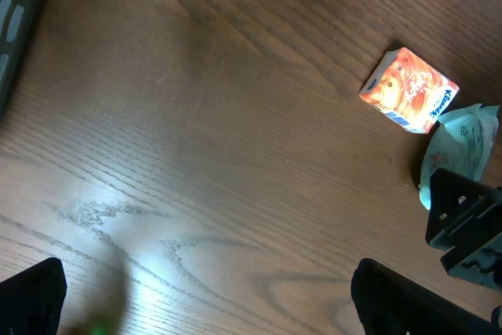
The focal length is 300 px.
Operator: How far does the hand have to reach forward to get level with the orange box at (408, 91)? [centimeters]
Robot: 21.2 cm.
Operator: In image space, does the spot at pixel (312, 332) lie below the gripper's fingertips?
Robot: Yes.
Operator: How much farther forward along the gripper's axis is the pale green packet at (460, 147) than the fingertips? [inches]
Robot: 8.2 in.
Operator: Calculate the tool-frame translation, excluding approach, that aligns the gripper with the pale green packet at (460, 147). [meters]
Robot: 0.254 m right / 0.041 m down.
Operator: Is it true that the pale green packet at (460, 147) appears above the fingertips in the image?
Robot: Yes.
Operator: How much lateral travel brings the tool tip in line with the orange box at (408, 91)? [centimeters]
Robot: 18.8 cm right.
